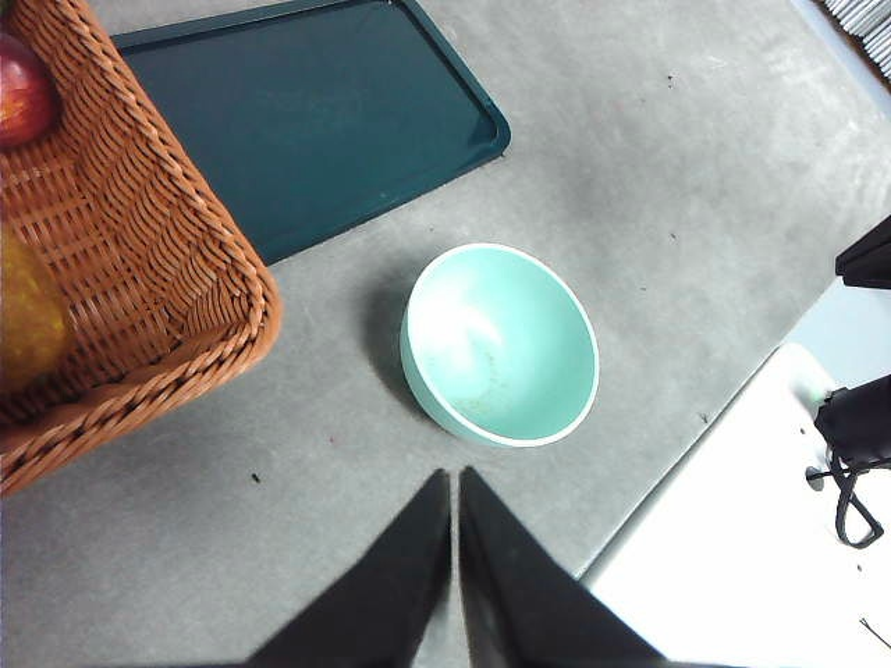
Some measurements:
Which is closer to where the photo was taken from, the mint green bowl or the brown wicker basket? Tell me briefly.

Going with the brown wicker basket.

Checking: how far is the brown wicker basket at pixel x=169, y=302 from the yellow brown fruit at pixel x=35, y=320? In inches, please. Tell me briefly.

About 4.2 inches apart.

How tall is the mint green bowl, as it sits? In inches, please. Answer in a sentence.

Its top is 1.8 inches up.

